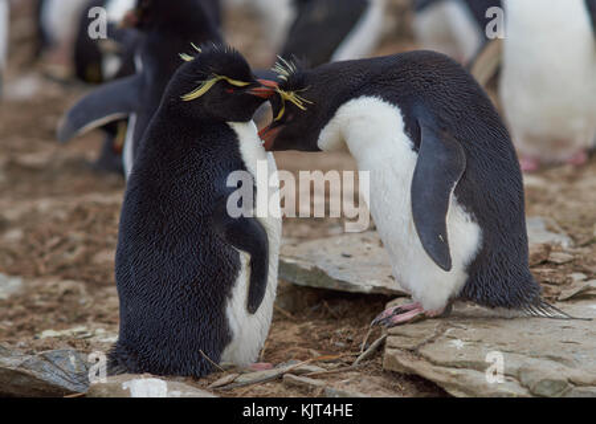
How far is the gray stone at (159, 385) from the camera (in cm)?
282.2
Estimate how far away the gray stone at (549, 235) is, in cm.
426.6
